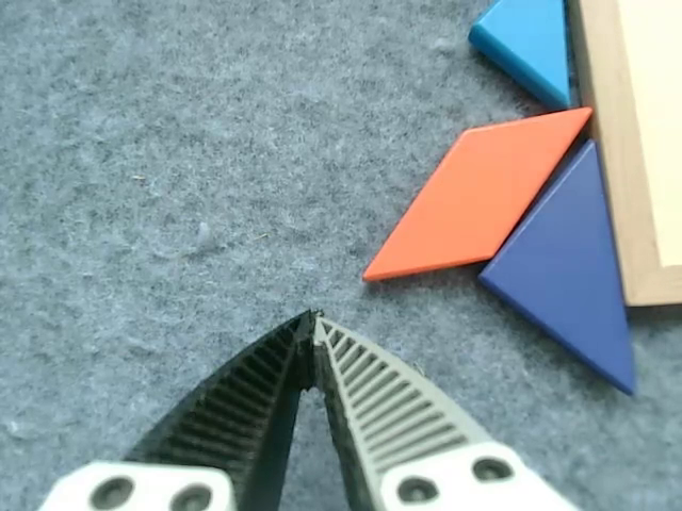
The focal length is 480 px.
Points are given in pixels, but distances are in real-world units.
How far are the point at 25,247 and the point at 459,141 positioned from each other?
0.134 meters

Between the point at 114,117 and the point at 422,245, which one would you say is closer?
the point at 422,245

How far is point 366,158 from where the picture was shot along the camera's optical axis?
0.139 metres

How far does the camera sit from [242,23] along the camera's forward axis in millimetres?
148

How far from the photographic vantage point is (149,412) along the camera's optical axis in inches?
5.48

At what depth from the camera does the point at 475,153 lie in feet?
0.415

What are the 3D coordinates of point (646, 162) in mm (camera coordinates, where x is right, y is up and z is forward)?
(79, 25, 126)

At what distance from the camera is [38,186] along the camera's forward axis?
15.1 centimetres

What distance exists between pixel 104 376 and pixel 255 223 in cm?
6.3

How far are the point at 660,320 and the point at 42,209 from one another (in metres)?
0.181

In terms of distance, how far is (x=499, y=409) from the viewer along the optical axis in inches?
5.05

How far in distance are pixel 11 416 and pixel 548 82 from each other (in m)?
0.181

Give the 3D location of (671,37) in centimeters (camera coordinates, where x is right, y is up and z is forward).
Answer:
(8.9, 5.9, 12.9)

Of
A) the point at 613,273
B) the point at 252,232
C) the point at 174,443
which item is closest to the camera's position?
the point at 174,443

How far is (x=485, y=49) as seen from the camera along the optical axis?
0.133 m

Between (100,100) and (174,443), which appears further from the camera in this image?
(100,100)

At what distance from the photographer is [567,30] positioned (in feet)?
0.429

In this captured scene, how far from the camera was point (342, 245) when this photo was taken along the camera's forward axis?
0.138 m

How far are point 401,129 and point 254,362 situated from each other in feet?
0.254

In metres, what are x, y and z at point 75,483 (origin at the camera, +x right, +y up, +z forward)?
(-0.039, -0.034, 0.071)

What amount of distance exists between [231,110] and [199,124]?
11 mm

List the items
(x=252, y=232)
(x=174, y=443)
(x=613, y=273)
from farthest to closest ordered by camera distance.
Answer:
(x=252, y=232)
(x=613, y=273)
(x=174, y=443)
